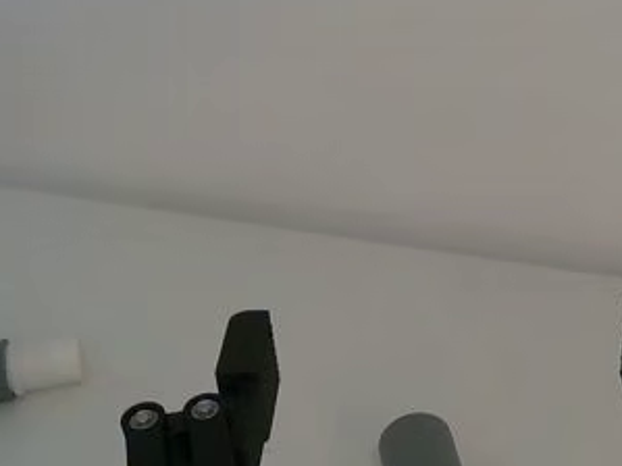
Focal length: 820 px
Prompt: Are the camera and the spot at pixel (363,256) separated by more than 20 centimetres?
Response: yes

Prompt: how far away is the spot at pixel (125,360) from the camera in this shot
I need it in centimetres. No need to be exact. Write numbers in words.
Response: thirty-seven centimetres

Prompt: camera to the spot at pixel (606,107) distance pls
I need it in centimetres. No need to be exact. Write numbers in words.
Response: thirty-seven centimetres

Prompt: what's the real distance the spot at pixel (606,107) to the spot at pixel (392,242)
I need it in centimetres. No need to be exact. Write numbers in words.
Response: thirteen centimetres

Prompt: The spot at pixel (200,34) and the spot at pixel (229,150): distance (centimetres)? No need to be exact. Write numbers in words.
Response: seven centimetres

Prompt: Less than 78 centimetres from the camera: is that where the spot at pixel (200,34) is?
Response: yes

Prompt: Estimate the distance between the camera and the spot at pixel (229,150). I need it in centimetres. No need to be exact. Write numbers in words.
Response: forty-nine centimetres

